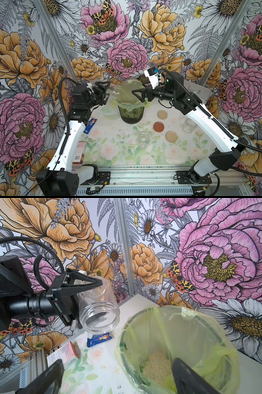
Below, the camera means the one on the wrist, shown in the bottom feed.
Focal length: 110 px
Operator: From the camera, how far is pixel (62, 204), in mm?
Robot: ~443 millimeters
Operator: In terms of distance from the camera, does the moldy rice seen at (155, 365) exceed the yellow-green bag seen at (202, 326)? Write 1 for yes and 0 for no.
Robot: 1
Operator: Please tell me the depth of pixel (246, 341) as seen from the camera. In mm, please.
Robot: ~467 millimeters
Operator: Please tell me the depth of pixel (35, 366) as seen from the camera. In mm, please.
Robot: ~500 millimeters
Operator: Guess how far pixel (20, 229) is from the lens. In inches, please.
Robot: ~15 inches
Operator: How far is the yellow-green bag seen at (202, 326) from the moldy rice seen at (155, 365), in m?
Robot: ~0.24 meters
